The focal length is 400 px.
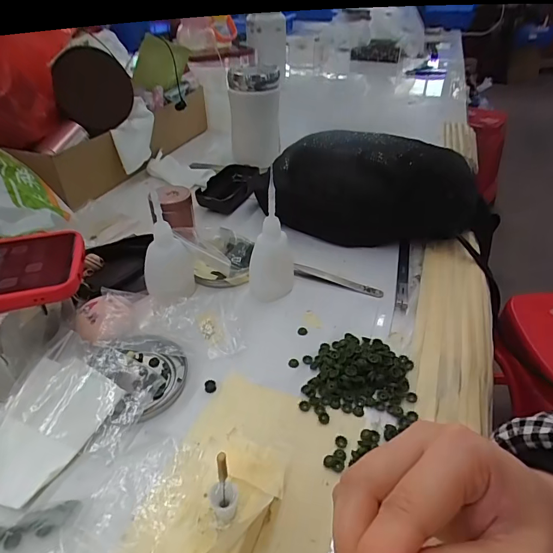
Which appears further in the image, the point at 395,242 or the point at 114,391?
the point at 395,242

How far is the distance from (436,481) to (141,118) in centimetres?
57.0

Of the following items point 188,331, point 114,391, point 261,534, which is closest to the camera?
point 261,534

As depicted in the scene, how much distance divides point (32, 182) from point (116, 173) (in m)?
0.172

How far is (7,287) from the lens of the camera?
10.87 inches

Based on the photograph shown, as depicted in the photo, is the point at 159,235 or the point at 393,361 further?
the point at 159,235

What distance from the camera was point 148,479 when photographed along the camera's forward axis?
24.7 cm

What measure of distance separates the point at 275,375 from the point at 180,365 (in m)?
0.076

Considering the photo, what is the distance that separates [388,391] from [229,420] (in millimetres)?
119

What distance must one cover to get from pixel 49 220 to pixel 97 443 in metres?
0.229

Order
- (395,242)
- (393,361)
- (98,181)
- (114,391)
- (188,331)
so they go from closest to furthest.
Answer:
(114,391) < (393,361) < (188,331) < (395,242) < (98,181)

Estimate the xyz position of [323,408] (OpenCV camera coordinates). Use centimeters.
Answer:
(3.4, 9.6, 29.4)

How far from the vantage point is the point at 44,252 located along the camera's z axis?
0.309 m

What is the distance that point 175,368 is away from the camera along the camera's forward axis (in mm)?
322

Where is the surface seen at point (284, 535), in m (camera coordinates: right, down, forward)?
(0.005, 0.148, 0.230)

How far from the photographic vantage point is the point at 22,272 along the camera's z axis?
0.947 feet

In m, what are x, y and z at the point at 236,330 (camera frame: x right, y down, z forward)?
(-0.034, 0.046, 0.348)

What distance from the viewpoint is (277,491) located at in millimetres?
216

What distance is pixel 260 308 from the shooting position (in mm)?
378

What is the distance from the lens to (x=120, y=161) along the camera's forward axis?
568mm

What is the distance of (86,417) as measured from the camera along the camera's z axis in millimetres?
265

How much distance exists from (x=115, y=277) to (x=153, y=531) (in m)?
0.246

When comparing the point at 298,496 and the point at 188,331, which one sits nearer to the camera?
the point at 298,496
